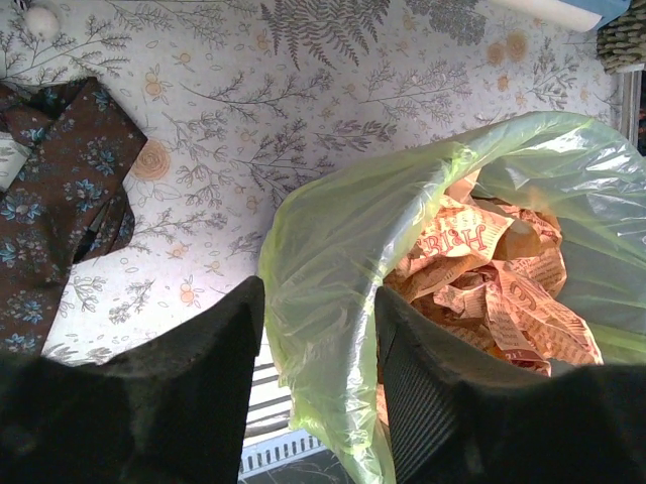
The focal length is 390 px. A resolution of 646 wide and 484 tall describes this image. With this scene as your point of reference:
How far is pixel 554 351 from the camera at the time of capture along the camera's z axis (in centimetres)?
23.5

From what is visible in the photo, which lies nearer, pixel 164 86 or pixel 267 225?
pixel 164 86

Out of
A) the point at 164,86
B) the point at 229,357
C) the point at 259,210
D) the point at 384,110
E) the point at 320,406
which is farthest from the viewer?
the point at 384,110

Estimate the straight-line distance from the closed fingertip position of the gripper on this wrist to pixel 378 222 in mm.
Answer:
49

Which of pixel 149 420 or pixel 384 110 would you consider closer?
pixel 149 420

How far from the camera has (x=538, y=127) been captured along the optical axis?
0.188 meters

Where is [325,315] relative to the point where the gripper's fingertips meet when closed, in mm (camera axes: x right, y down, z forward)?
(3, 16, 40)

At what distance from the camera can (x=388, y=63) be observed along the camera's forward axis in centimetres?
45.7

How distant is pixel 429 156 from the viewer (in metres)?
0.179

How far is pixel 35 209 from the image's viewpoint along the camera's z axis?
0.326 metres

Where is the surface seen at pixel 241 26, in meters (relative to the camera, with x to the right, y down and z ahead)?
(-0.080, -0.222, 0.388)

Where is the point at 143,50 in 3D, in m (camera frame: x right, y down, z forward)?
(-0.164, -0.183, 0.357)

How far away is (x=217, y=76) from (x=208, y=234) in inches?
6.22

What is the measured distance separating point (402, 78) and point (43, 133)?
0.372 m

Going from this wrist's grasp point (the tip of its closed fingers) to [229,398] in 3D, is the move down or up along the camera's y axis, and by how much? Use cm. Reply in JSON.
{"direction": "down", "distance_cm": 2.2}

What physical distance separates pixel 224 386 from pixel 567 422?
73 mm

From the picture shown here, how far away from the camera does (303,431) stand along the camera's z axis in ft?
1.581

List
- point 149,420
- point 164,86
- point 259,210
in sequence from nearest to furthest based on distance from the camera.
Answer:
point 149,420 → point 164,86 → point 259,210

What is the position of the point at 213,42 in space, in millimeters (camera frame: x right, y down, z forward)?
(-106, -202, 380)

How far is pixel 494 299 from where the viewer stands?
22.4 centimetres

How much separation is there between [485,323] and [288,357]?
117 mm

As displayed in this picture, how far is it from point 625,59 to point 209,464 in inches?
29.31

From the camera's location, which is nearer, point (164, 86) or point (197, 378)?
point (197, 378)

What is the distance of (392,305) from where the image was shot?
0.119 meters

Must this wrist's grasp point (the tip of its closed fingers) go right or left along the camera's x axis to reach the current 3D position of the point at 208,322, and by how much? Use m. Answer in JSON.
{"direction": "left", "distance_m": 0.027}

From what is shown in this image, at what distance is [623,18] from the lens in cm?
54.3
